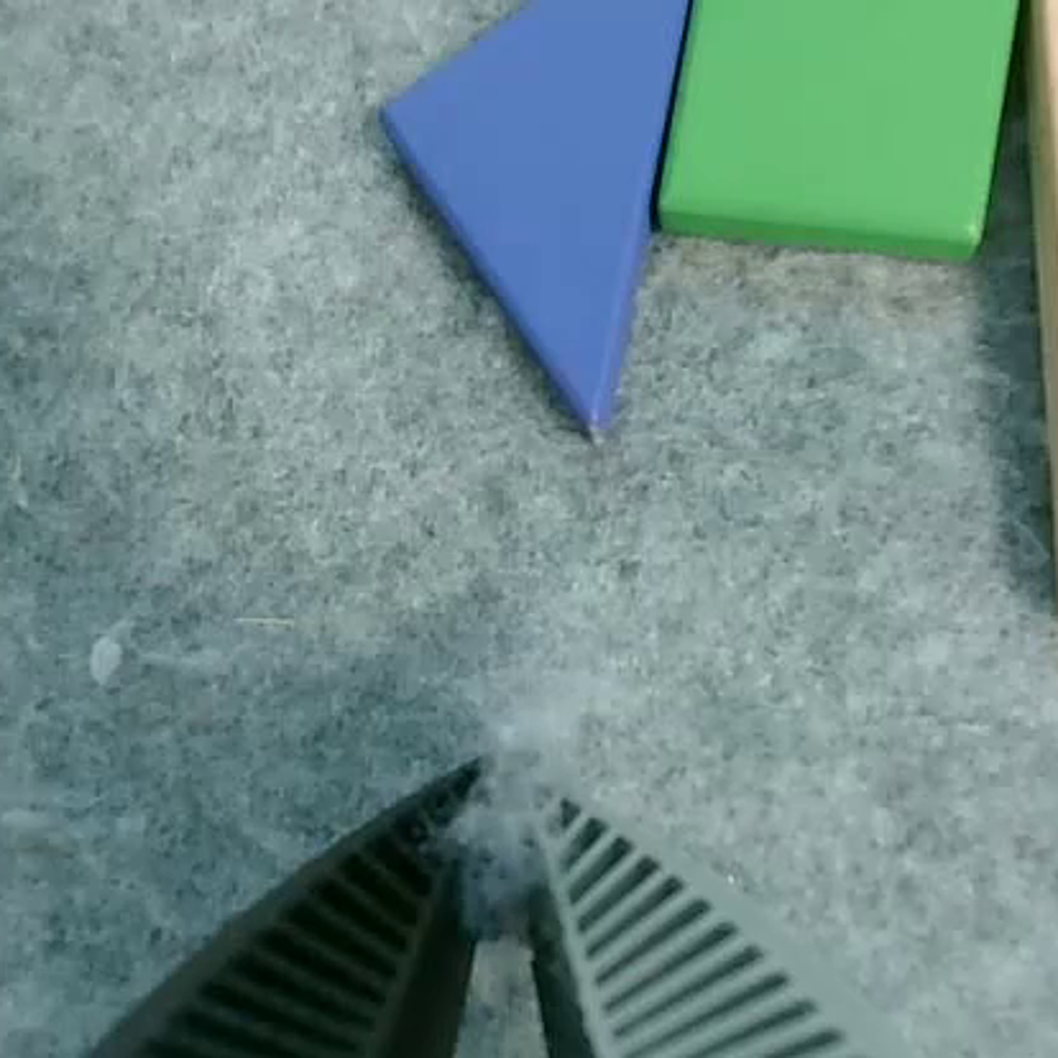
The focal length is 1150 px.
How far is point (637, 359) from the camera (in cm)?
13.8
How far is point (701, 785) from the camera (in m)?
0.13
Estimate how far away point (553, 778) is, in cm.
13.4
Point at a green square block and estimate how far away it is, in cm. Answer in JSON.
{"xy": [836, 121], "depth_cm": 12.8}
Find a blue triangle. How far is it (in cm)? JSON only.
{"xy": [530, 139], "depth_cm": 13.4}
